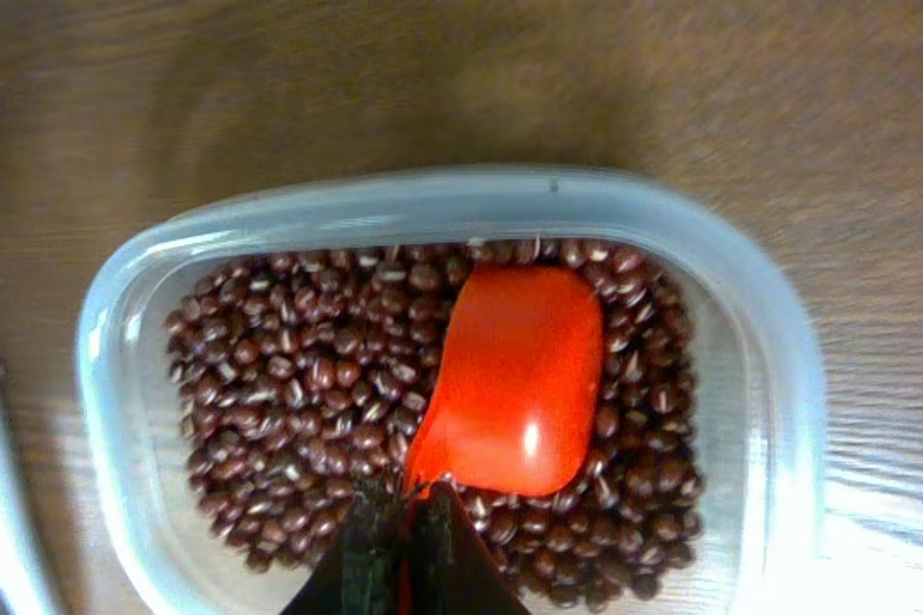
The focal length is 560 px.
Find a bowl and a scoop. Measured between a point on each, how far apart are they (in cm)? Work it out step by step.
Bowl: at (508, 202), depth ≈ 9.8 cm
Scoop: at (503, 429), depth ≈ 11.8 cm
Gap in the image plane ≈ 4.5 cm
Depth gap = 11.8 - 9.8 = 2.0 cm
Straight-line distance = sqrt(gap in the image plane^2 + depth gap^2) = sqrt(4.5^2 + 2.0^2) = 4.9 cm
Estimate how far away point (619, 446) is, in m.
0.13
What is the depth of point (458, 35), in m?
0.17
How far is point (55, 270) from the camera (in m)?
0.23
